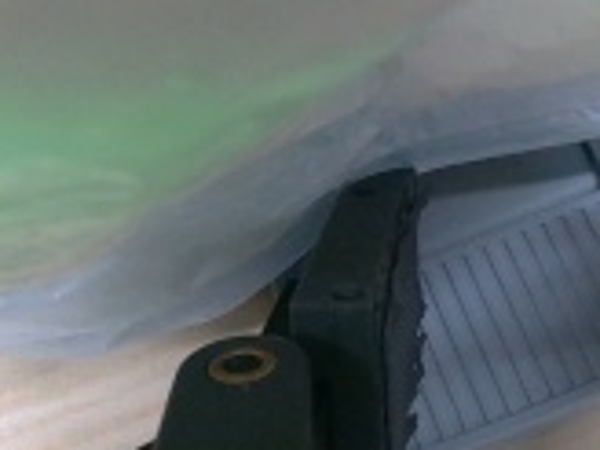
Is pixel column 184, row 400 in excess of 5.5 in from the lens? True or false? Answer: False.
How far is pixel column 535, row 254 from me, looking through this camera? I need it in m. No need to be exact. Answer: 0.10 m.
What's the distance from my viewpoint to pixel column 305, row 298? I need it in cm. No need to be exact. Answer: Somewhere near 8 cm.
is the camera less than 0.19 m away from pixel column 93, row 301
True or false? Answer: True.
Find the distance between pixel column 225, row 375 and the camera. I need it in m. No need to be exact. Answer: I'd say 0.07 m.
